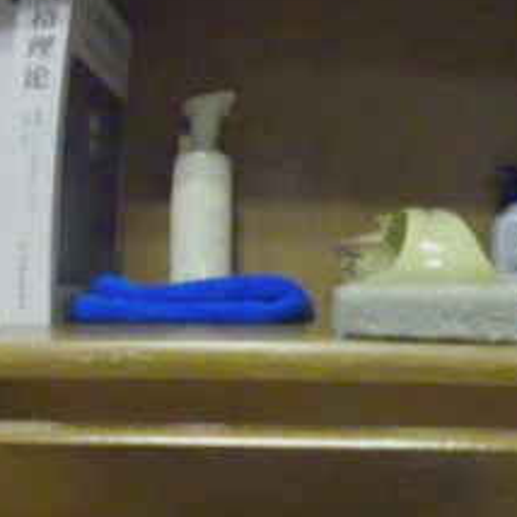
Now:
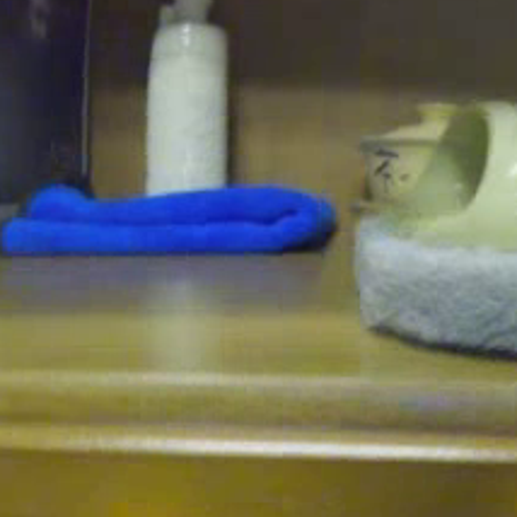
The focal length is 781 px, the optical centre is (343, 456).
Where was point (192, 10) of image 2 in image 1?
[204, 140]
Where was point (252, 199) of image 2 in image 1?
[255, 284]
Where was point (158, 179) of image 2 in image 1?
[180, 272]
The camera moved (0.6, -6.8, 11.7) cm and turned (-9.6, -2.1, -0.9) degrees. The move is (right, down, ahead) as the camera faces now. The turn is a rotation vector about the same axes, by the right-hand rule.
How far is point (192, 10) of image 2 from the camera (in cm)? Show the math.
Same point in image 1: (204, 140)
Lens distortion: too large to triangulate
Estimated depth ≈ 37.5 cm
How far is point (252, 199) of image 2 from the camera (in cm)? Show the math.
Same point in image 1: (255, 284)
Lens distortion: too large to triangulate
Estimated depth ≈ 31.1 cm
